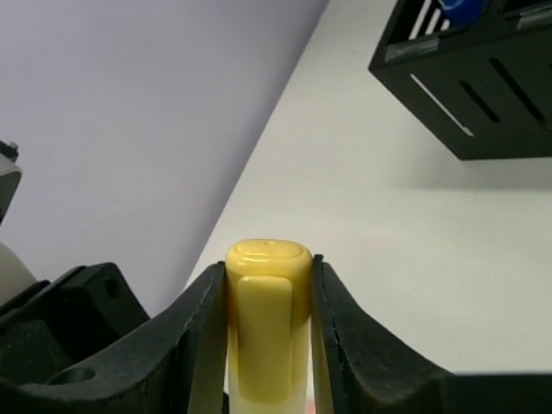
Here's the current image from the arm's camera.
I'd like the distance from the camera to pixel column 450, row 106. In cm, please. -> 37 centimetres
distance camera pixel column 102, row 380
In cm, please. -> 7 centimetres
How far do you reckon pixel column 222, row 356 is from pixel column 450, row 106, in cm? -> 30 centimetres
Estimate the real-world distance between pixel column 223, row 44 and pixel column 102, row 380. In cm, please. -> 71 centimetres
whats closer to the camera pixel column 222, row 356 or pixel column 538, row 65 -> Pixel column 222, row 356
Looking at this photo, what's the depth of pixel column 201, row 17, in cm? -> 71 centimetres
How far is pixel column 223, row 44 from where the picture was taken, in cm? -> 73 centimetres
